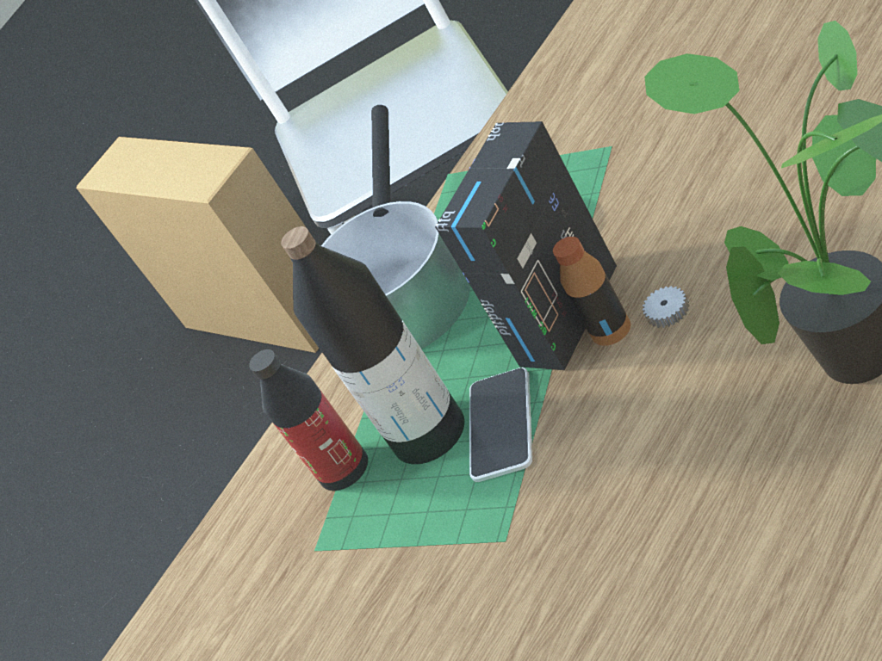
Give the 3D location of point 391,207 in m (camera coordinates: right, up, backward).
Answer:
(-0.059, 0.147, -1.976)

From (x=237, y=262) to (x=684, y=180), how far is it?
1.662 m

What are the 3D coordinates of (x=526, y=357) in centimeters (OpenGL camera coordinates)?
(9.4, -3.0, -180.1)

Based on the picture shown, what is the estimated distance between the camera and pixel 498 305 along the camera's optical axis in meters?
1.746

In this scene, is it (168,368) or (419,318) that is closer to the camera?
(419,318)

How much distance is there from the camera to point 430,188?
3.803 metres

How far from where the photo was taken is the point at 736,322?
172.7 centimetres

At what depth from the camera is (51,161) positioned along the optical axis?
15.401ft

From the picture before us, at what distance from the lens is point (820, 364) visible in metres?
1.607

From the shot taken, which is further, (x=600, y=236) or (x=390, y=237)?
(x=390, y=237)

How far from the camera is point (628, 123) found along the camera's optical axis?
204.0 cm

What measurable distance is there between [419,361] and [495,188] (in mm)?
199

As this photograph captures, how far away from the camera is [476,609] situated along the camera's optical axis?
5.295 feet

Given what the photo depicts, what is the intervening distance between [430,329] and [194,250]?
65.73 inches

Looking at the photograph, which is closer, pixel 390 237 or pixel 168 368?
pixel 390 237

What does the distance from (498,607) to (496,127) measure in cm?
50.9

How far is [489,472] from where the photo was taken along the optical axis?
1720 millimetres
